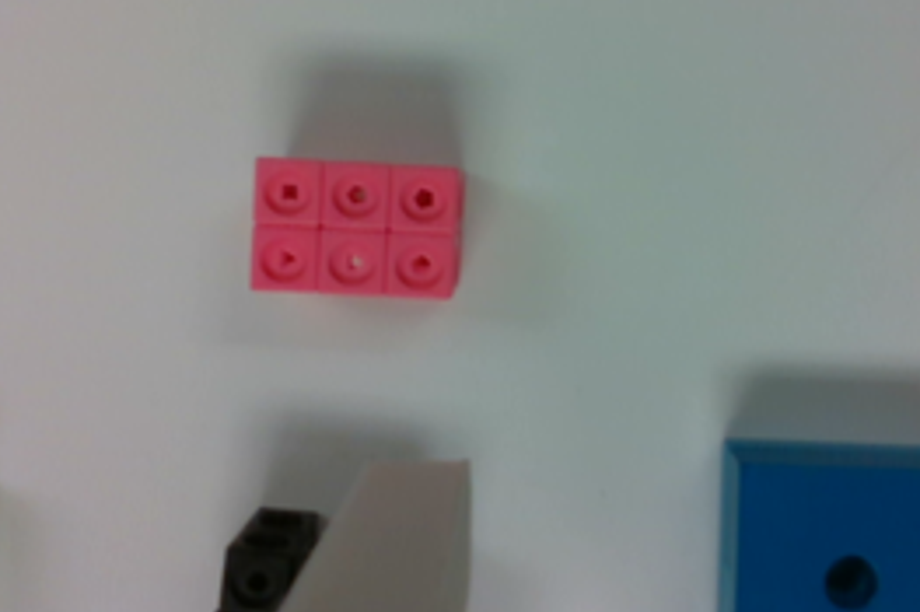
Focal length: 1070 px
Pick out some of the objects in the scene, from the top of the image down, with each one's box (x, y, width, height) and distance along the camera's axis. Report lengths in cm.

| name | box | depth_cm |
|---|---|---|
| pink toy brick | [255, 157, 67, 70] | 31.3 |
| pink toy brick | [322, 161, 70, 70] | 31.4 |
| pink toy brick | [388, 164, 77, 70] | 31.5 |
| pink toy brick | [252, 224, 66, 70] | 31.4 |
| pink toy brick | [318, 231, 70, 63] | 31.3 |
| pink toy brick | [385, 234, 73, 67] | 31.5 |

